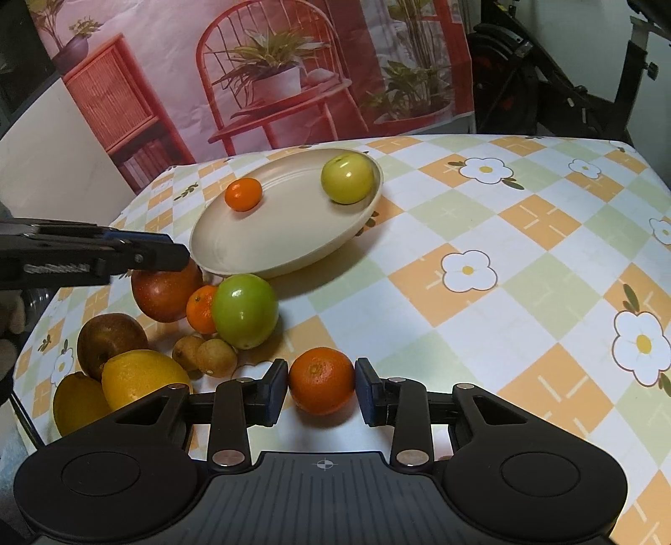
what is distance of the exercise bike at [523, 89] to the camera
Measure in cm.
Approximately 76.6 centimetres.
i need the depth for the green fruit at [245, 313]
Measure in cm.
It's about 19.1 centimetres away.
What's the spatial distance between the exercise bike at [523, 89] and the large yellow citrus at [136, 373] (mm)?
Somewhere around 1292 millimetres.
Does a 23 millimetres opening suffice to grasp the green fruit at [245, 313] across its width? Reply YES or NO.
NO.
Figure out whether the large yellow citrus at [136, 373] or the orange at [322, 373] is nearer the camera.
Should be the orange.
